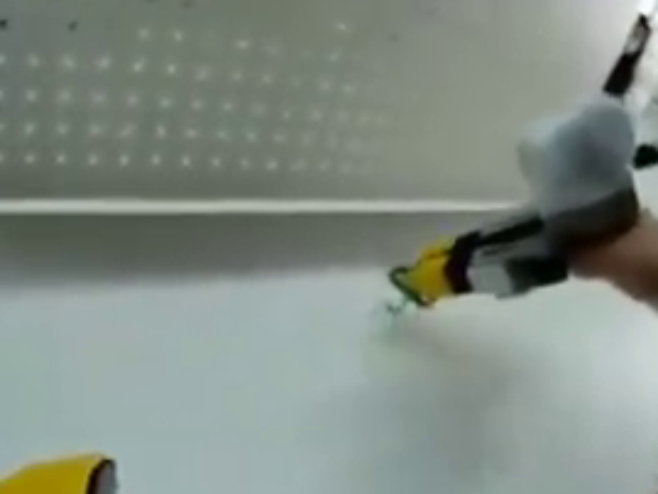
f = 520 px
camera depth of the spot at 289,15: 36.1 centimetres
the spot at 262,478 camera depth: 27.0 centimetres
the spot at 578,152 or the spot at 424,316 farther away: The spot at 424,316
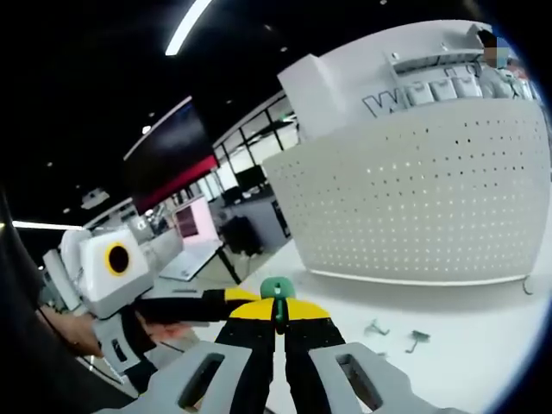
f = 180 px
camera depth of the spot at 310,216: 45.9 centimetres
the spot at 228,159 camera depth: 524.3 centimetres
the spot at 305,296 or the spot at 371,105 farther away: The spot at 371,105
